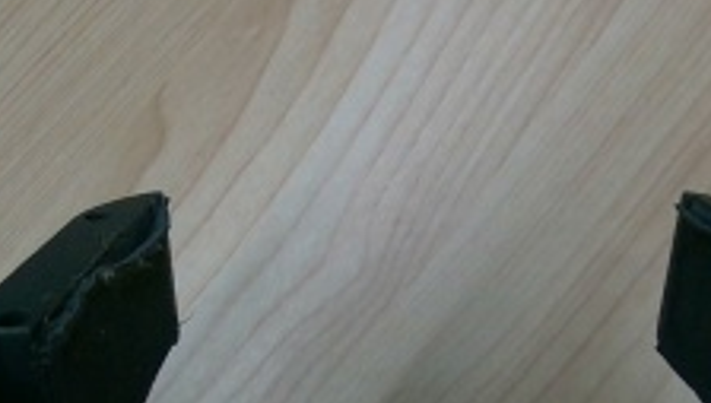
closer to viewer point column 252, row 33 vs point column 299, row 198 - Point column 299, row 198
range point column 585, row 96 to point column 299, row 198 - 0.07 metres
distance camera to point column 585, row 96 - 0.15 metres
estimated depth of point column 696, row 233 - 0.09 metres
